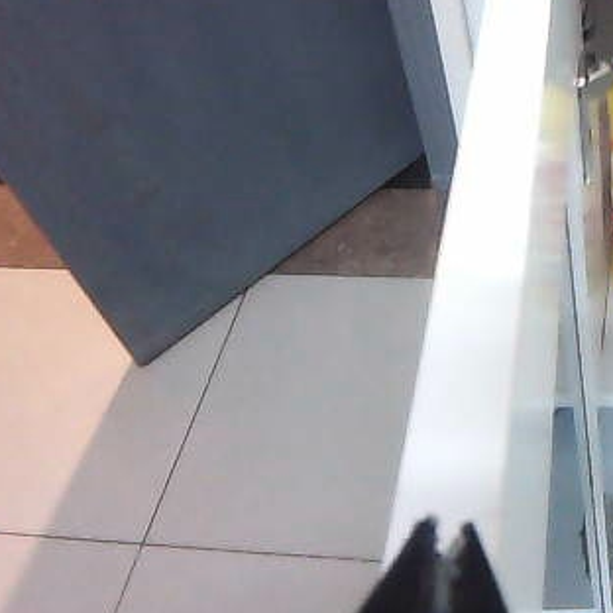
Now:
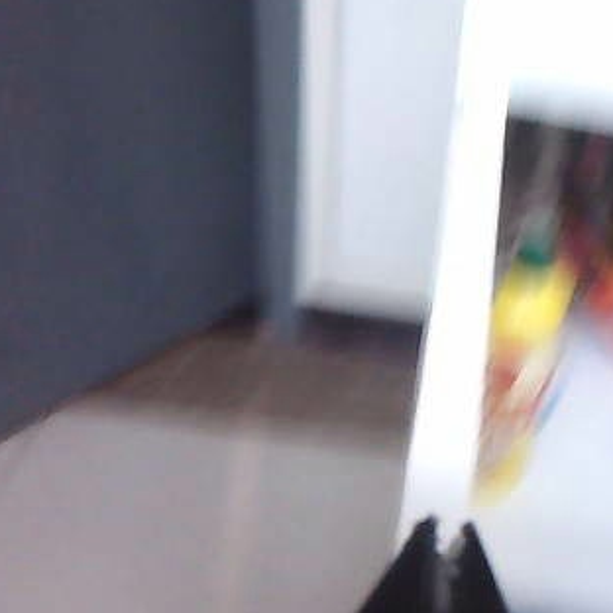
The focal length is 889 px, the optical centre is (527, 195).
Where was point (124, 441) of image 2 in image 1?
[325, 297]
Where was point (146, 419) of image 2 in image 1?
[341, 276]
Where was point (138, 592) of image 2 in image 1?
[361, 430]
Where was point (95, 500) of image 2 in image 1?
[309, 353]
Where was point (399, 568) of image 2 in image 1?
on the gripper
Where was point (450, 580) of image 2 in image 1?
on the gripper
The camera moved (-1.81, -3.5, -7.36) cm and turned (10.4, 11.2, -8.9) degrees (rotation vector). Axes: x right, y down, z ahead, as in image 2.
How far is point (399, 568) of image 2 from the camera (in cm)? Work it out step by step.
In image 1: it moves with the camera, so can't triangulate
Estimated depth ≈ 8.6 cm
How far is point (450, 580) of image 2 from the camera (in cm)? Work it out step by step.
In image 1: it moves with the camera, so can't triangulate
Estimated depth ≈ 9.0 cm
